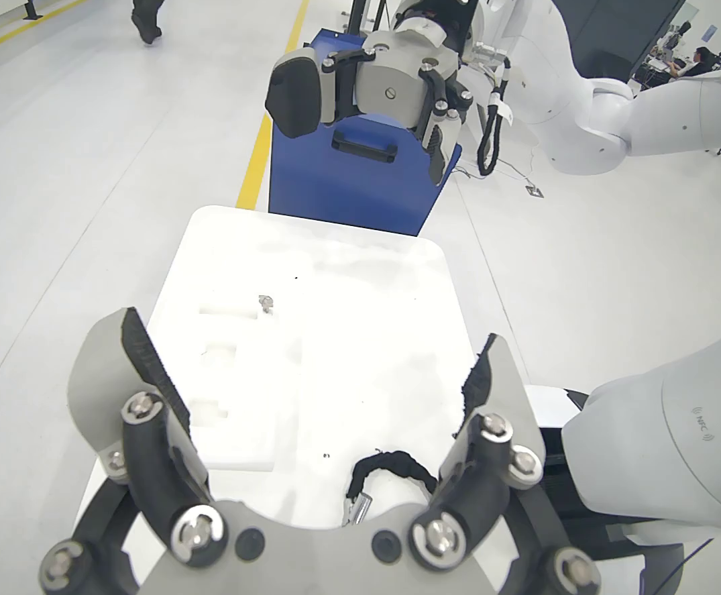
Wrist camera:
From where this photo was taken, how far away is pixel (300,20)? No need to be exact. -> 376 cm.
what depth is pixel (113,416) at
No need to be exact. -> 7 cm.
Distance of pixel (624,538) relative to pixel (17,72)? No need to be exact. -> 407 cm.
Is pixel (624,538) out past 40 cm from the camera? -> Yep.
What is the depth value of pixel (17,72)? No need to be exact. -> 193 cm.
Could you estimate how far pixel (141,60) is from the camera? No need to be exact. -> 241 cm.
